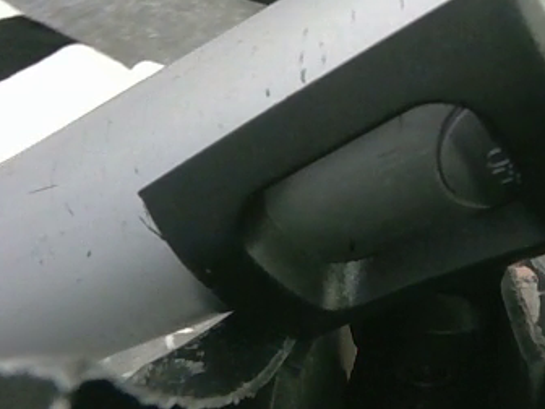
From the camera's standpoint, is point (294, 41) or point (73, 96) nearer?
point (294, 41)

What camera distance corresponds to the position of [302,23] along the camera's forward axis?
0.075m

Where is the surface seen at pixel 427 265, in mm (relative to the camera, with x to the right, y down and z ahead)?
(17, 7, 78)

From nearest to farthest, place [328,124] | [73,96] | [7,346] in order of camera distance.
[328,124] < [7,346] < [73,96]

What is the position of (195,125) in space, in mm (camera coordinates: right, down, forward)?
(-8, -9, 81)

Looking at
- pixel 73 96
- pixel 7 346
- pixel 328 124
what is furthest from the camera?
pixel 73 96

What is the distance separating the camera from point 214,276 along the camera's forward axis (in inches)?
3.32

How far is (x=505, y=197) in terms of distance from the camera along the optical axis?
0.072 meters

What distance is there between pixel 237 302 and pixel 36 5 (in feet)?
1.482

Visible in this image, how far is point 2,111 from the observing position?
1.221ft

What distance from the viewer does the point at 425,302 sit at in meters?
0.094

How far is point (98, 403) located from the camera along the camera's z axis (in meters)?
0.038

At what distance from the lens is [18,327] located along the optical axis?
101 millimetres

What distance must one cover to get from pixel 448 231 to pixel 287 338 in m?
0.024

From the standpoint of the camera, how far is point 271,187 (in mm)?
80

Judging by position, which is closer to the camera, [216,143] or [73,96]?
[216,143]

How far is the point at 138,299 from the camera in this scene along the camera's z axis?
9.3cm

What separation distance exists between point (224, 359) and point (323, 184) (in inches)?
0.86

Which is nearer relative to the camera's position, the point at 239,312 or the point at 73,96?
the point at 239,312

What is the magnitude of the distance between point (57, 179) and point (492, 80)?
0.057 metres

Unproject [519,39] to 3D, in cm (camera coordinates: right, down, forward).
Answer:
(2.2, -1.5, 5.9)
